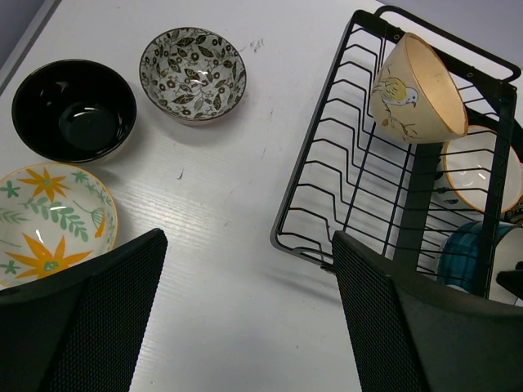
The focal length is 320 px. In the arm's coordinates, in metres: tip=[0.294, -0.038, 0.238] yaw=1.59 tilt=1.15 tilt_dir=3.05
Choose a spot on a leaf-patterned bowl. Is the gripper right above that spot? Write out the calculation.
Leaf-patterned bowl: at (193, 73)
Going straight down, the gripper lands at: (209, 262)
Error right in the picture ≈ -0.034 m
Error up in the picture ≈ 0.231 m
Picture right, in the arm's axes = (cos(yaw), sin(yaw)) = (cos(1.59), sin(1.59)) = (-0.019, 1.000)
Picture up, in the arm's axes = (-sin(yaw), cos(yaw)) = (-1.000, -0.019)
Move = error right · picture right + error up · picture up = -0.034 · (-0.019, 1.000) + 0.231 · (-1.000, -0.019) = (-0.230, -0.038) m
New position = tip + move = (0.294, -0.038) + (-0.230, -0.038) = (0.064, -0.076) m
Length of the move = √((-0.230)² + (-0.038)²) = 0.233 m
Lined up (within 0.02 m)? 0.233 ≥ 0.02, so no
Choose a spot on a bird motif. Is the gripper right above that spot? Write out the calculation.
Bird motif: at (398, 91)
Going straight down, the gripper lands at: (209, 262)
Error right in the picture ≈ 0.153 m
Error up in the picture ≈ 0.149 m
Picture right, in the arm's axes = (cos(yaw), sin(yaw)) = (cos(1.59), sin(1.59)) = (-0.019, 1.000)
Picture up, in the arm's axes = (-sin(yaw), cos(yaw)) = (-1.000, -0.019)
Move = error right · picture right + error up · picture up = 0.153 · (-0.019, 1.000) + 0.149 · (-1.000, -0.019) = (-0.152, 0.150) m
New position = tip + move = (0.294, -0.038) + (-0.152, 0.150) = (0.142, 0.112) m
Length of the move = √((-0.152)² + 0.150²) = 0.214 m
Lined up (within 0.02 m)? 0.214 ≥ 0.02, so no
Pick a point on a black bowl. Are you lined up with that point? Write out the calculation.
Black bowl: at (73, 109)
Going straight down, the gripper lands at: (209, 262)
Error right in the picture ≈ -0.160 m
Error up in the picture ≈ 0.162 m
Picture right, in the arm's axes = (cos(yaw), sin(yaw)) = (cos(1.59), sin(1.59)) = (-0.019, 1.000)
Picture up, in the arm's axes = (-sin(yaw), cos(yaw)) = (-1.000, -0.019)
Move = error right · picture right + error up · picture up = -0.160 · (-0.019, 1.000) + 0.162 · (-1.000, -0.019) = (-0.159, -0.163) m
New position = tip + move = (0.294, -0.038) + (-0.159, -0.163) = (0.135, -0.201) m
Length of the move = √((-0.159)² + (-0.163)²) = 0.228 m
Lined up (within 0.02 m)? 0.228 ≥ 0.02, so no
